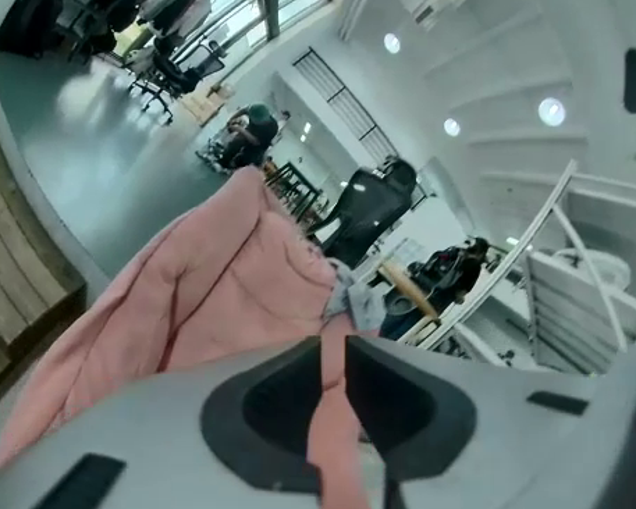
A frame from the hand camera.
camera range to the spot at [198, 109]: 321.2 cm
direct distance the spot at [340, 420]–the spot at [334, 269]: 45.2 cm
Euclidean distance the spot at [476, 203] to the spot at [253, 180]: 741.8 cm
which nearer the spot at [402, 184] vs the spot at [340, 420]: the spot at [340, 420]
